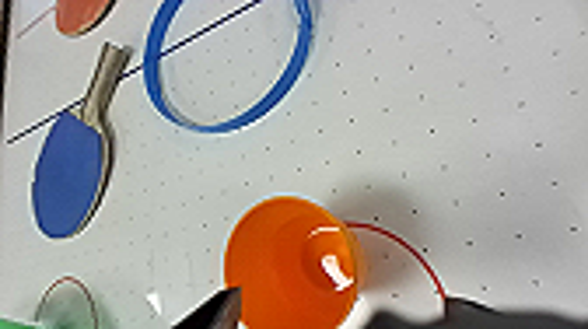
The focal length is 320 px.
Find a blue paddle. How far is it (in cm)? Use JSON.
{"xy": [75, 162], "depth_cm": 39.3}
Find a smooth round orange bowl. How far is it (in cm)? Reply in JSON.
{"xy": [295, 267], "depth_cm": 23.5}
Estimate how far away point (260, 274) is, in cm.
20.8
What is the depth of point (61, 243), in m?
0.40
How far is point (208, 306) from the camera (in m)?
0.10
